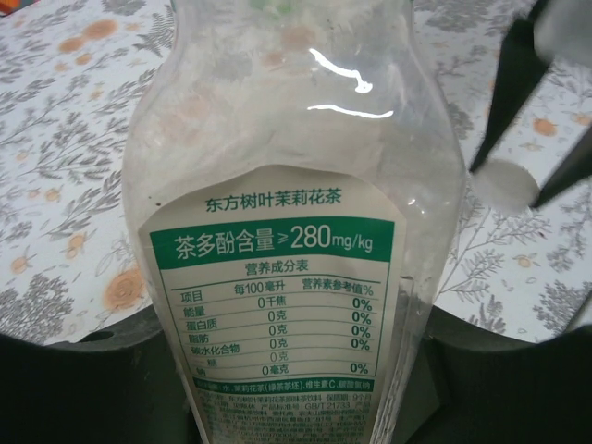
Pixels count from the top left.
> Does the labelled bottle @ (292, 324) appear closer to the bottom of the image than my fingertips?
Yes.
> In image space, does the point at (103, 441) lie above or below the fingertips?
Below.
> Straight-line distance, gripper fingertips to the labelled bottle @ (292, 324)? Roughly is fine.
3 inches.
